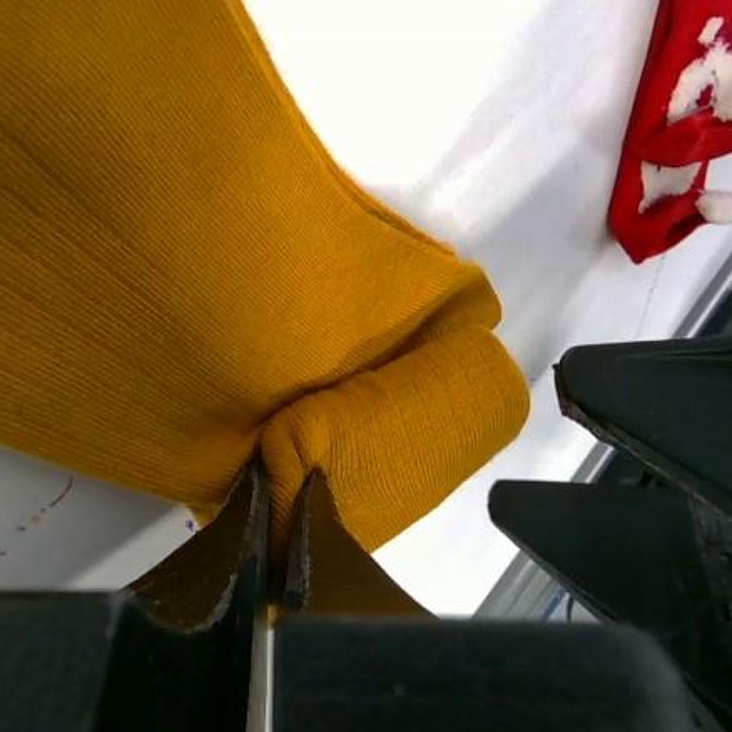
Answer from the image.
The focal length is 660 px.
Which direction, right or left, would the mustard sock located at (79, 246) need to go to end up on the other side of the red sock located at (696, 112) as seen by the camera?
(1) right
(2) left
1
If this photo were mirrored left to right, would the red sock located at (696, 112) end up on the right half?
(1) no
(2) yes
1
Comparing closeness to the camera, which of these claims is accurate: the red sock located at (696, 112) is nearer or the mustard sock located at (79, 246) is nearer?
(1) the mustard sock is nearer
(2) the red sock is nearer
1
